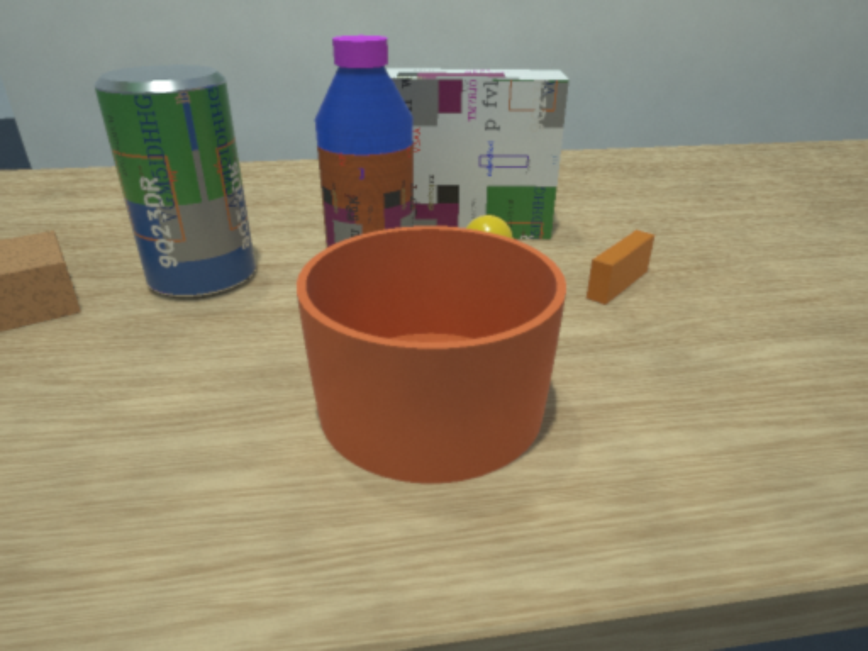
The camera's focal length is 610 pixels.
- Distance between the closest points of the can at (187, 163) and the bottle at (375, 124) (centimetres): 4.6
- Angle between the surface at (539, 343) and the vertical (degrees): 2
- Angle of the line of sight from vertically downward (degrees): 59
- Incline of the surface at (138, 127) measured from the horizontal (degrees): 90
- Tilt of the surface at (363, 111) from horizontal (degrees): 60
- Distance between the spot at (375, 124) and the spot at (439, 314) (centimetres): 11.1
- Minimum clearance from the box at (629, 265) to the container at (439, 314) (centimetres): 8.4
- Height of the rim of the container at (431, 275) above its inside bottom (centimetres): 5.7
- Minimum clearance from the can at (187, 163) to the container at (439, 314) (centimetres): 10.7
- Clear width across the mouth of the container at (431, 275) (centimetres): 10.0
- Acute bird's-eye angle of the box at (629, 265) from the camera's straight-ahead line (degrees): 40
